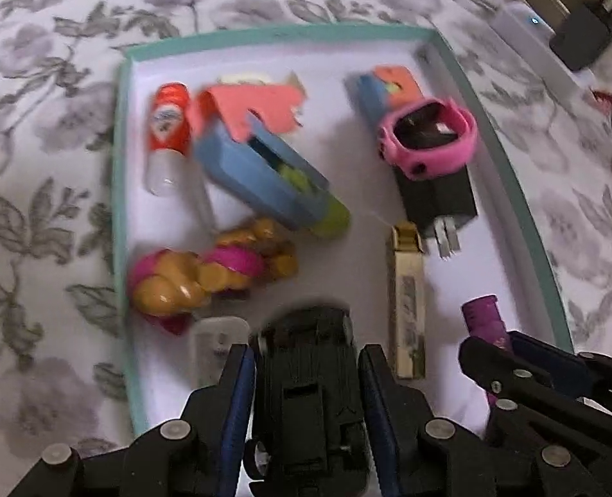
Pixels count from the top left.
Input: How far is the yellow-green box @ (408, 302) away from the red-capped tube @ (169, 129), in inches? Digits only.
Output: 6.5
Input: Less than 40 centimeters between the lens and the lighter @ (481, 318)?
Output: yes
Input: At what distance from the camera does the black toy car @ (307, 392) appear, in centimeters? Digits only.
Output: 10.2
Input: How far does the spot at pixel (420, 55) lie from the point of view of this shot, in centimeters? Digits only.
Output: 28.8
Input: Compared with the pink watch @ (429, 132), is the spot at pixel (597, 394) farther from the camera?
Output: no
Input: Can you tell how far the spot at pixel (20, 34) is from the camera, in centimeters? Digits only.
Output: 26.1
